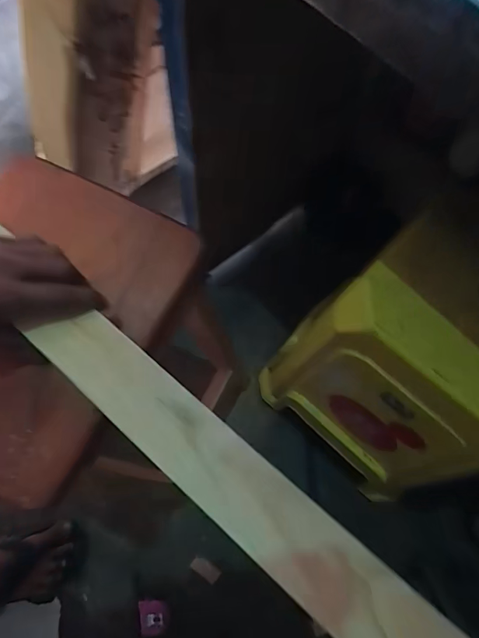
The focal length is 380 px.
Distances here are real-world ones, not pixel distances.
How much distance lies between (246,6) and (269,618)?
35.90 inches

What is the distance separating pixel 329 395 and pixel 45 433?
0.408 meters

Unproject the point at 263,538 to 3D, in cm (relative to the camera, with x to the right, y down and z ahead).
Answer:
(1.7, 15.9, 27.4)

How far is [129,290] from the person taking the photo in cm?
40.5

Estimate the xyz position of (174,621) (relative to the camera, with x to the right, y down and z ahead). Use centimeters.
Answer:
(-11.8, 54.9, 68.0)

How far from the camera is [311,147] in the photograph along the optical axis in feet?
2.525

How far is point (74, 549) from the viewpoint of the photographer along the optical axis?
29.08 inches

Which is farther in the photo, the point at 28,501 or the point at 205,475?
the point at 28,501

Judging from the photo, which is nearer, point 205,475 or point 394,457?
point 205,475

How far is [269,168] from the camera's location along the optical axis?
2.720ft

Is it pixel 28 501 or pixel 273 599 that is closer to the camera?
pixel 28 501

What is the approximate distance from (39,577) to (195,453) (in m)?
0.658

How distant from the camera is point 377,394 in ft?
1.646

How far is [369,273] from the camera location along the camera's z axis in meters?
0.460

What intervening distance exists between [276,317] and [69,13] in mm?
635

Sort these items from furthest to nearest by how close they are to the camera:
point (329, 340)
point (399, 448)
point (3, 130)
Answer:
point (3, 130) > point (399, 448) > point (329, 340)

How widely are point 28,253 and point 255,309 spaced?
619mm

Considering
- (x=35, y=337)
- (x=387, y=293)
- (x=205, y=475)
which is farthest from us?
(x=387, y=293)

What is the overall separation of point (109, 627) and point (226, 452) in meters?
0.651

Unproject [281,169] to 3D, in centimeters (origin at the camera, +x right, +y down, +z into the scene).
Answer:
(8.9, -31.7, 82.7)

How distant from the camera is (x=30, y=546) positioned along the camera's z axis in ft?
2.361

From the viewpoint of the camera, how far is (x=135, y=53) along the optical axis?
21.38 inches

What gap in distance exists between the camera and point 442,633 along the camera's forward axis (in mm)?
244
